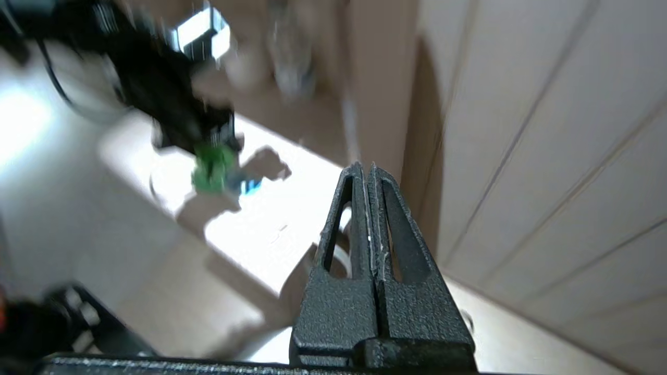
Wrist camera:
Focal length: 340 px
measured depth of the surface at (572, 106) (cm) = 39.6
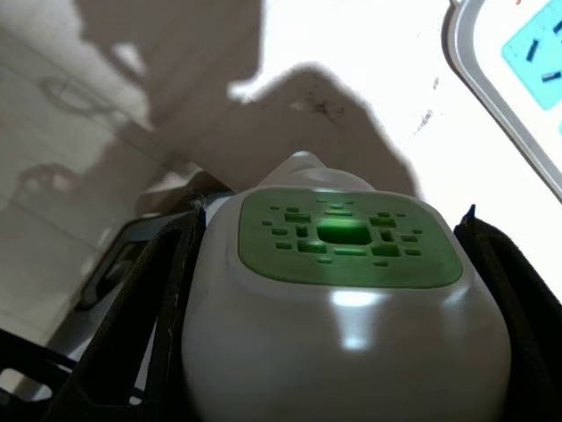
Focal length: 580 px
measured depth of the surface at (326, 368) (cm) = 7.5
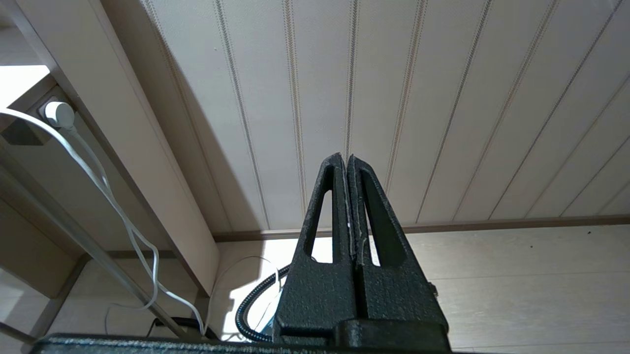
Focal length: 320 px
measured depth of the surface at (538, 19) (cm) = 52.5
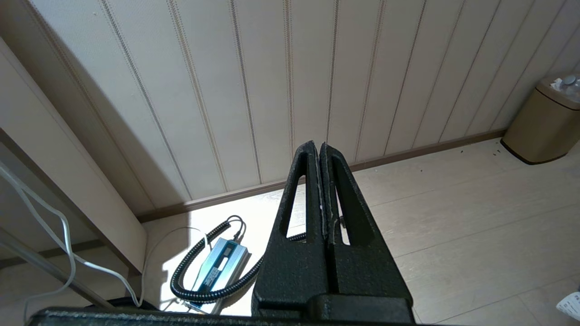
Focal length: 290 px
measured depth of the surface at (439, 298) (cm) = 71.8
